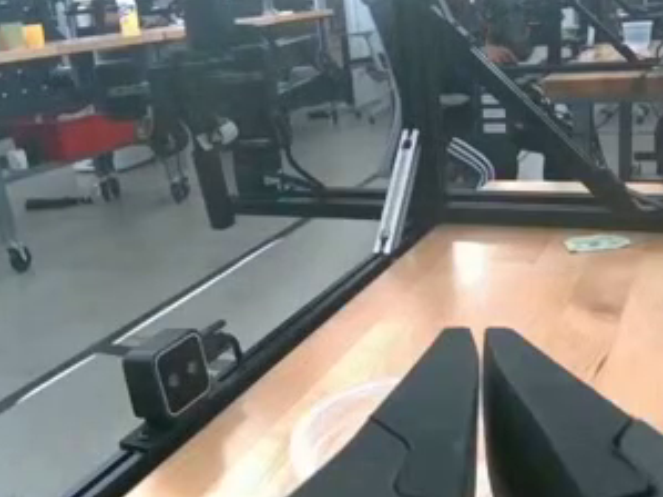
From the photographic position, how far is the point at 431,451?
67 millimetres

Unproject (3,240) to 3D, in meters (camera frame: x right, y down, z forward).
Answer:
(-1.583, -0.038, 3.696)

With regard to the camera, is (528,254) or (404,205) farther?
(404,205)

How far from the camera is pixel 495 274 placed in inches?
25.92

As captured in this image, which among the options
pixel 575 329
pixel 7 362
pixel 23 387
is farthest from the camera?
pixel 7 362

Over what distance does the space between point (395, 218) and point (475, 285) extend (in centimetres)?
15.5

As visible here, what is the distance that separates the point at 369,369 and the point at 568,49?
2331mm

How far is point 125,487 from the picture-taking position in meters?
0.422

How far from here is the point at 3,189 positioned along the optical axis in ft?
12.242

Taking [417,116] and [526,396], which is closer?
[526,396]

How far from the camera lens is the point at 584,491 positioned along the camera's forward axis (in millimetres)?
63

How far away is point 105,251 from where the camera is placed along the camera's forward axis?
372.9 cm

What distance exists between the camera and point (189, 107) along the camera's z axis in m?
1.067

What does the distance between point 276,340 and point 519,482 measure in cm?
49.5

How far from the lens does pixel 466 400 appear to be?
7.6 cm

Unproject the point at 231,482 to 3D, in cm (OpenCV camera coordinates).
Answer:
(-5.5, 13.1, 41.1)

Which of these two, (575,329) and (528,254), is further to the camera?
(528,254)

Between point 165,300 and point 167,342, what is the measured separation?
2578 millimetres

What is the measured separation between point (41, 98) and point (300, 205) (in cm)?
363.1

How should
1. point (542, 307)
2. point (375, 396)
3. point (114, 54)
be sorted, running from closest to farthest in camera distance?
1. point (375, 396)
2. point (542, 307)
3. point (114, 54)

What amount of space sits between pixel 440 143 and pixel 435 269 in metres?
0.185

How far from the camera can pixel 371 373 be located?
509 millimetres

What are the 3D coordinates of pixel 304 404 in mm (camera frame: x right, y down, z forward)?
(-16, 103, 478)
